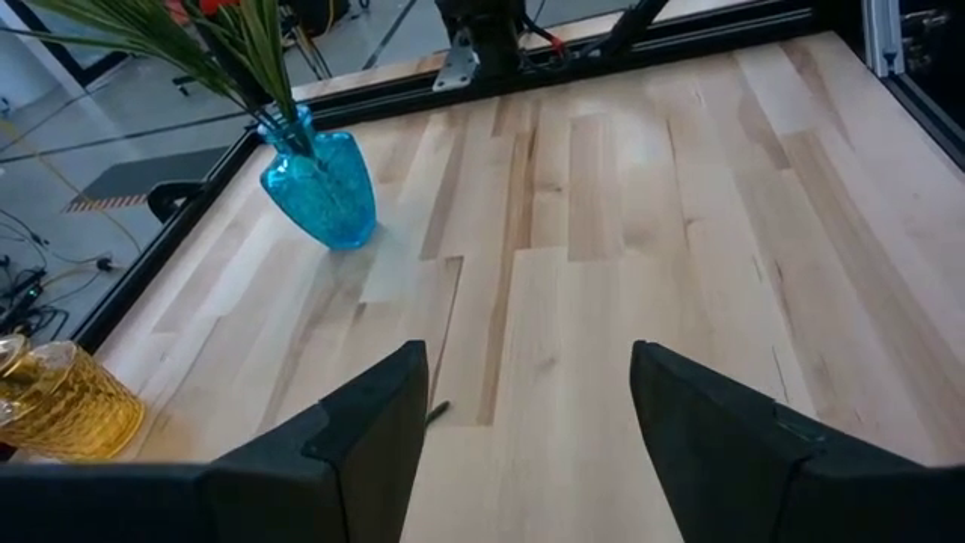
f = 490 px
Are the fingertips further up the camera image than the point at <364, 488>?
Yes.
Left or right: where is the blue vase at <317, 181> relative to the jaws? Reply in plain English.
The lateral correction needed for the blue vase at <317, 181> is to the left.
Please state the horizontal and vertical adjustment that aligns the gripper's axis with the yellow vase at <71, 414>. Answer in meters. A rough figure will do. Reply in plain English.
To line the gripper up with the yellow vase at <71, 414> in its own frame, it should move 0.30 m to the left and 0.15 m down.
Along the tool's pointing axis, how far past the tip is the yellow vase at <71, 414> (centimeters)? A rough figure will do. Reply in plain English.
Projected onto the approach axis, the distance from the fingertips to the yellow vase at <71, 414> comes to 19 cm.
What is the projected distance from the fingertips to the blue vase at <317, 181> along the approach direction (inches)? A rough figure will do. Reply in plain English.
Only counting the approach direction, the blue vase at <317, 181> is forward of the fingertip plane by 13 in.
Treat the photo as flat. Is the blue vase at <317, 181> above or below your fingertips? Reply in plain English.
In the photo, the blue vase at <317, 181> is above the fingertips.
